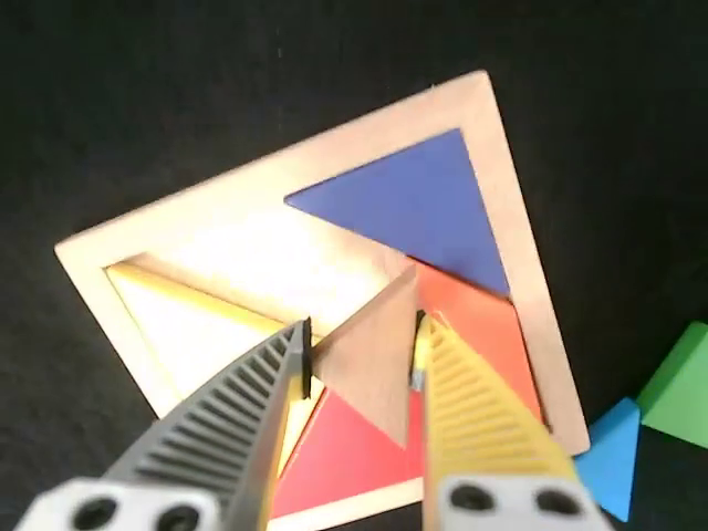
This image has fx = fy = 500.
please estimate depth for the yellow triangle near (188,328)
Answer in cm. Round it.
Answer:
around 15 cm
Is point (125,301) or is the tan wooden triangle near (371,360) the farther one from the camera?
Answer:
point (125,301)
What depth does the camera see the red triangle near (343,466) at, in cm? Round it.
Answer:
around 16 cm
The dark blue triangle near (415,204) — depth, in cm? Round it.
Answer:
around 13 cm
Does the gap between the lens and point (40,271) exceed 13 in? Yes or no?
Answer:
no
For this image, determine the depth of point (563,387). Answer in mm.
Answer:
around 151 mm
